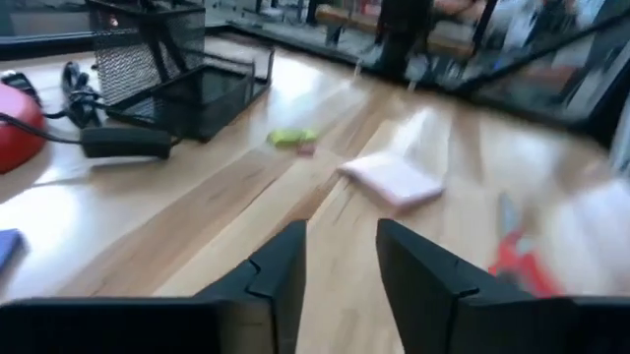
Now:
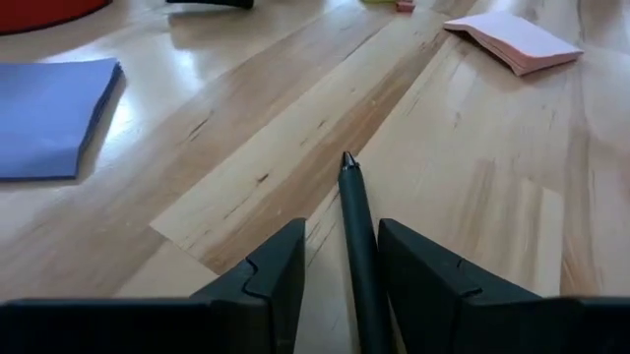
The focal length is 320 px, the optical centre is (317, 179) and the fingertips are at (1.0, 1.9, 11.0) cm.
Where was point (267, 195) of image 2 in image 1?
out of view
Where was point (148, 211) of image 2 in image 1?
out of view
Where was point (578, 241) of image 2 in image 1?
out of view
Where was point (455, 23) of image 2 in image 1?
[345, 167]
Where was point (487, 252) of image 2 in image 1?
out of view
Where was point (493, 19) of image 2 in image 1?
[377, 161]
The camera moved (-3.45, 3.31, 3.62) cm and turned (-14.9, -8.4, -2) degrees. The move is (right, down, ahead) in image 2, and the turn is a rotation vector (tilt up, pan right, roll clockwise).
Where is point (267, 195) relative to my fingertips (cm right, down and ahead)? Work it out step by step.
In image 1: out of view, so can't triangulate
Depth by eye: about 12.4 cm
Right of the camera = (x - centre x) * depth / focal length = (267 - 317) * 12.4 / 320 = -1.9 cm
Down from the camera = (y - centre y) * depth / focal length = (195 - 179) * 12.4 / 320 = 0.6 cm
From the fingertips = (right, down, depth) - fingertips = (-1.9, 0.6, 12.4) - (1.0, 1.9, 11.0) = (-2.9, -1.3, 1.4) cm
Would closing now pinch that exact spot? no
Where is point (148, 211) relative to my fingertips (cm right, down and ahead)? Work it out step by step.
In image 1: out of view, so can't triangulate
Depth by eye: about 11.3 cm
Right of the camera = (x - centre x) * depth / focal length = (148 - 317) * 11.3 / 320 = -6.0 cm
Down from the camera = (y - centre y) * depth / focal length = (211 - 179) * 11.3 / 320 = 1.1 cm
From the fingertips = (right, down, depth) - fingertips = (-6.0, 1.1, 11.3) - (1.0, 1.9, 11.0) = (-7.0, -0.8, 0.3) cm
Would closing now pinch that exact spot? no
